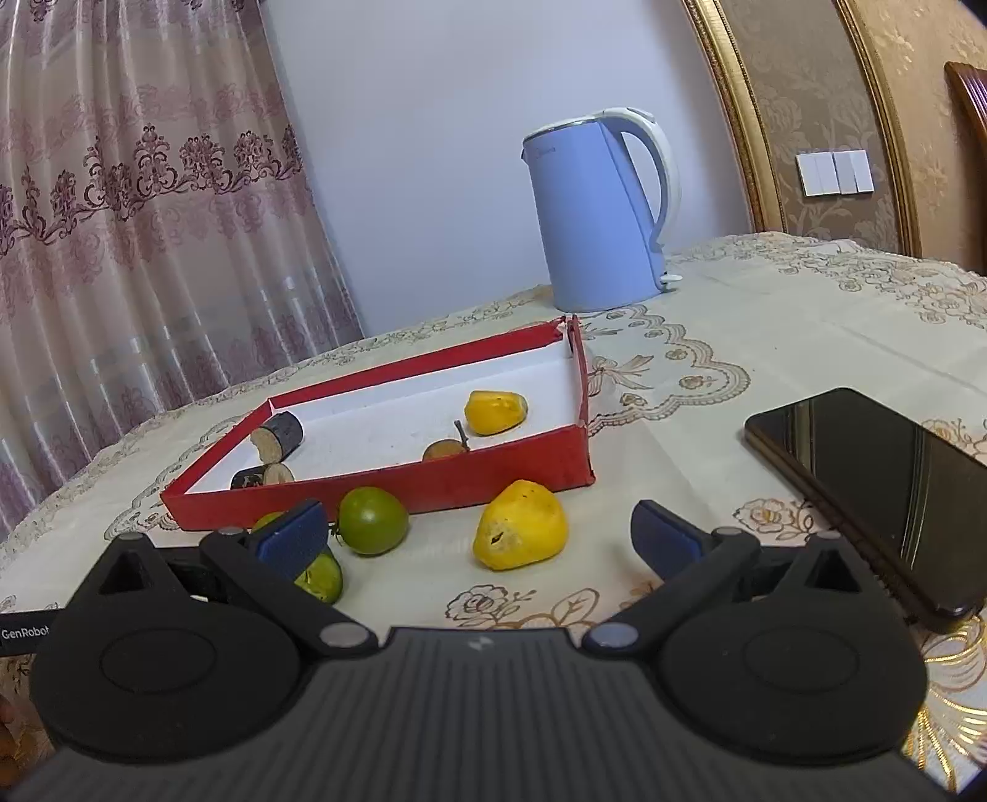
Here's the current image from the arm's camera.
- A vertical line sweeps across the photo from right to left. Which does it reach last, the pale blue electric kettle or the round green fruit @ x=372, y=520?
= the round green fruit
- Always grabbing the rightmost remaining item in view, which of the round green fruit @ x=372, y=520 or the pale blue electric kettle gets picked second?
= the round green fruit
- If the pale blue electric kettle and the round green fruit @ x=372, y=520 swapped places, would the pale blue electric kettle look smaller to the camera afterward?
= no
